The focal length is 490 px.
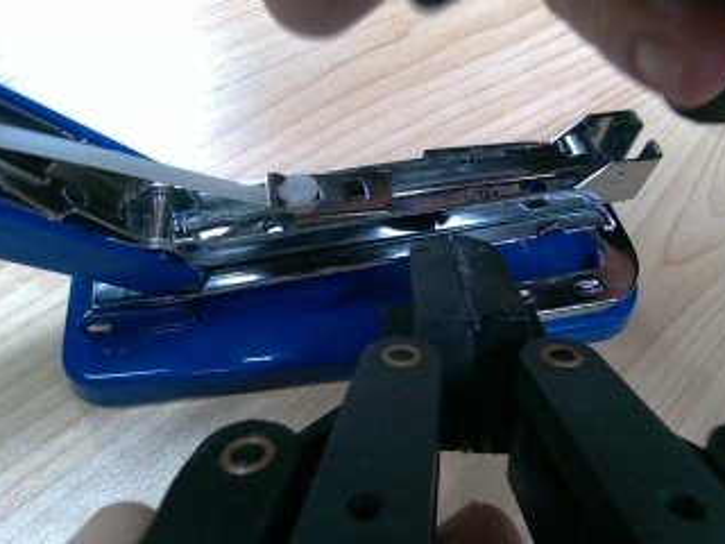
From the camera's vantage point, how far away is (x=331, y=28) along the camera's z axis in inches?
3.03

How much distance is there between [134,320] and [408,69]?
132 millimetres

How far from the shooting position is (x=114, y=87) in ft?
0.551

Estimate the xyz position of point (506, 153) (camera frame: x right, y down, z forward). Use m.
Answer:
(0.032, -0.026, 0.107)

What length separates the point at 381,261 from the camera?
102mm

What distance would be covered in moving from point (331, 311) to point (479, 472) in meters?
0.047

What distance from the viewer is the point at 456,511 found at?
0.094 m

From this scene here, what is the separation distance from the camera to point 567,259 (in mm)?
115

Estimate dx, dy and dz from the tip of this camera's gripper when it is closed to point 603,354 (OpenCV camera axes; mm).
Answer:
(42, 19, 8)

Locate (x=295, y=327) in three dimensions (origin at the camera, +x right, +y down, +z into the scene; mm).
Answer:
(-14, 12, 108)

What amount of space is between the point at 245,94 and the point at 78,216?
0.313ft

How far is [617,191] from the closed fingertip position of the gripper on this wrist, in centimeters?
4.6

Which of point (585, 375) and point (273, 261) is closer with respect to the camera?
point (585, 375)

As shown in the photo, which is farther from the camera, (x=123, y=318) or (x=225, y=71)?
(x=225, y=71)

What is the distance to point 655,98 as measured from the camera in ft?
0.588

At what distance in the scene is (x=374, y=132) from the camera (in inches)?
6.35

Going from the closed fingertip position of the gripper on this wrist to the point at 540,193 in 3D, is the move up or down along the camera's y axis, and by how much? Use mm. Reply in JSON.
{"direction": "up", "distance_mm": 19}

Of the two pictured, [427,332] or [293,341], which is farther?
[293,341]

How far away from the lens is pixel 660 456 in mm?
47

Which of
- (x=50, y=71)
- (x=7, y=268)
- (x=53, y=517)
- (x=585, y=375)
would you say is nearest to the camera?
(x=585, y=375)

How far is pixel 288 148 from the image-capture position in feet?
0.508

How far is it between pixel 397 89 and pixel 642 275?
0.336ft

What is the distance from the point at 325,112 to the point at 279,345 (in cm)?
9.1

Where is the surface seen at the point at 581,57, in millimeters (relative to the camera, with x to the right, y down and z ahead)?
(89, -87, 191)

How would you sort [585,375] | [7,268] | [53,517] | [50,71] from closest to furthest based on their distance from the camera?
[585,375]
[53,517]
[7,268]
[50,71]

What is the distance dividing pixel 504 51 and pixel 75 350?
177 mm

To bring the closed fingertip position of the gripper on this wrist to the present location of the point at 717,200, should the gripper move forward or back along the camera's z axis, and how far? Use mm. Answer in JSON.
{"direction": "forward", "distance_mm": 39}
